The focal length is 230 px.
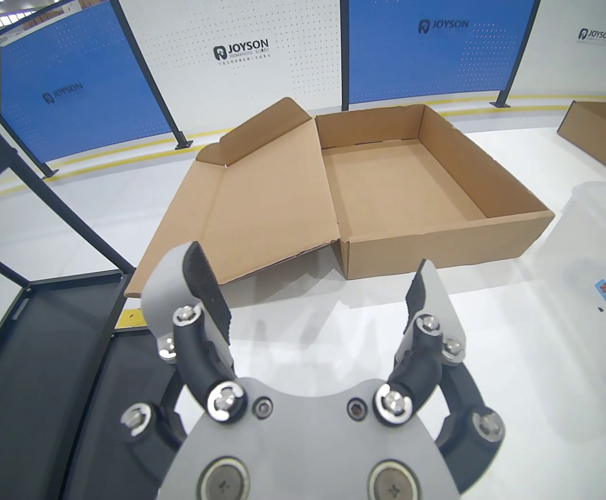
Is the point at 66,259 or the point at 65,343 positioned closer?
the point at 65,343

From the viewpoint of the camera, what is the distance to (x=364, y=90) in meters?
1.622

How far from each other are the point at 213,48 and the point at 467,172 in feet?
5.593

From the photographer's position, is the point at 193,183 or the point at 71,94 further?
the point at 71,94

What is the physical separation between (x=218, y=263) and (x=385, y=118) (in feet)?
1.301

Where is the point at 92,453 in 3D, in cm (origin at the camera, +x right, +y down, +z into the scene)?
(-34.3, 34.6, 34.1)

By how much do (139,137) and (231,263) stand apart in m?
1.957

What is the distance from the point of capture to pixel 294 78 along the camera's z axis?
152.8 centimetres

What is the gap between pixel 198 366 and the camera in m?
0.072

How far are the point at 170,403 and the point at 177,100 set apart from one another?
1.968m

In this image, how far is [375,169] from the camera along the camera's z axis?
39.6 cm

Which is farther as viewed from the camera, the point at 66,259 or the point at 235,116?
the point at 235,116

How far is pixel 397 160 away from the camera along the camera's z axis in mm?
402

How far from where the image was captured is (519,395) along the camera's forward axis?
16.9 centimetres

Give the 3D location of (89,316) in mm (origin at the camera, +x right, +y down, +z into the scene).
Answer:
(-426, 138, 449)

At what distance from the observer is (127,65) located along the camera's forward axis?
4.306ft

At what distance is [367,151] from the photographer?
17.06 inches

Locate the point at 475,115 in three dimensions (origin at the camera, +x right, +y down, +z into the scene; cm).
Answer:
(139.9, -103.6, 164.5)

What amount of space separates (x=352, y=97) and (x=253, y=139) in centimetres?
164.2

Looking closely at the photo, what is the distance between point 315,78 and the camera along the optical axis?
154.1 cm

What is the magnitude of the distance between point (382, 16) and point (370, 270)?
6.203 feet

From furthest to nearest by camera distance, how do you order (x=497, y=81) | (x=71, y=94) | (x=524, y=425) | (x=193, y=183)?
(x=497, y=81) → (x=71, y=94) → (x=193, y=183) → (x=524, y=425)

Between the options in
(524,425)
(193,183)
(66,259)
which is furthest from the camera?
(66,259)
